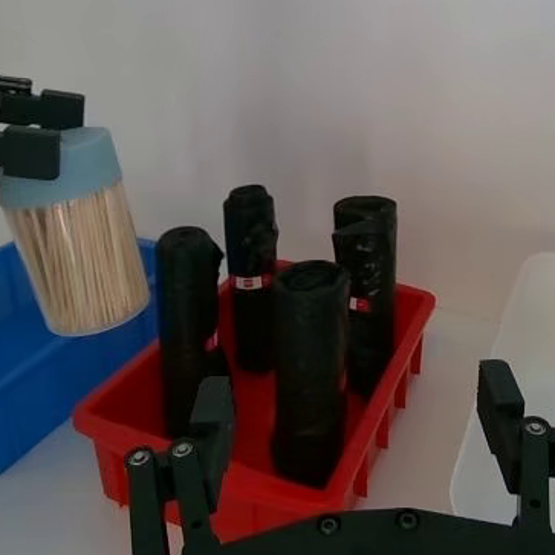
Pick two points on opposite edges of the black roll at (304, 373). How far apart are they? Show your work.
Actual span: about 4.1 cm
Edges: (276, 373), (345, 374)
Span in pixels = sqrt((345 - 276)^2 + (374 - 373)^2) = 69 px
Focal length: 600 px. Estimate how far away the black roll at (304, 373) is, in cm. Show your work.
Depth = focal length * actual span / span in pixels = 600 * 4.1 / 69 = 35.7 cm
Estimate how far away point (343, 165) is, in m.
0.61
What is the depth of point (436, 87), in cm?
54.2
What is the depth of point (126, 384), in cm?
40.1
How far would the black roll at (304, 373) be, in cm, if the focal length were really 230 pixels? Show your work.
Depth = focal length * actual span / span in pixels = 230 * 4.1 / 69 = 13.7 cm
